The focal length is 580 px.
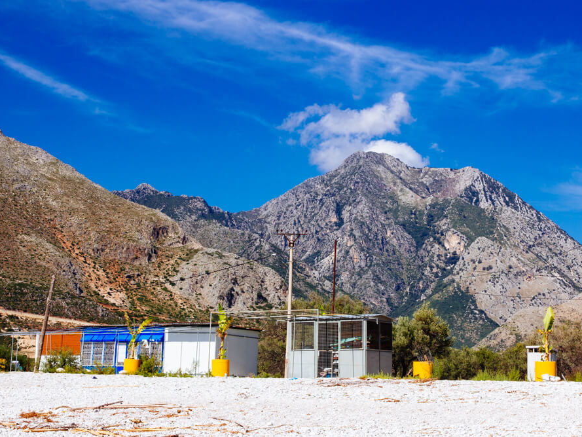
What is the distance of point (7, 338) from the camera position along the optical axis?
52.1m

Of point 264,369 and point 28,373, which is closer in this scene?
point 28,373

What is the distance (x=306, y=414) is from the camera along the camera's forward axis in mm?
11006

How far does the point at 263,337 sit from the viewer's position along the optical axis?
44354mm

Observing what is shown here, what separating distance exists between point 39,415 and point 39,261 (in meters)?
66.1

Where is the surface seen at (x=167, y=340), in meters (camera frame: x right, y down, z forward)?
(-6.62, 6.56, 31.52)

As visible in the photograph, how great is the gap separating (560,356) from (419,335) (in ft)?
32.8

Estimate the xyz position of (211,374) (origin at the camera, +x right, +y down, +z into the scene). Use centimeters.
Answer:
(-331, 646, 2427)

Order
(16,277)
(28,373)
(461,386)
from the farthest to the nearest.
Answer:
1. (16,277)
2. (28,373)
3. (461,386)

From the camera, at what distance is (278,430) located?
939cm

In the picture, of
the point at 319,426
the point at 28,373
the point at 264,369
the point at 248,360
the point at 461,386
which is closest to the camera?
the point at 319,426

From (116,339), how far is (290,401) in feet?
76.6

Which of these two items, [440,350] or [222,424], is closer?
[222,424]

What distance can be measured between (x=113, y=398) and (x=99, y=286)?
68.0 meters

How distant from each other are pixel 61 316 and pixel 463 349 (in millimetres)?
44056

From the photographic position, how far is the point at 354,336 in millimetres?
25408

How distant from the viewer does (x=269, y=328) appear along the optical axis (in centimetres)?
4595

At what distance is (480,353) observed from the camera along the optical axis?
44.0 meters

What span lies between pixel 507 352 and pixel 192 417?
4173cm

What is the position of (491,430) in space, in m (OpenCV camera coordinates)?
(3.08, 3.24, 8.95)

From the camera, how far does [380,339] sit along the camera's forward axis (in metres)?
26.0

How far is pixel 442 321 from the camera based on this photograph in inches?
1440

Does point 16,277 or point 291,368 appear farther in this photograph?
point 16,277
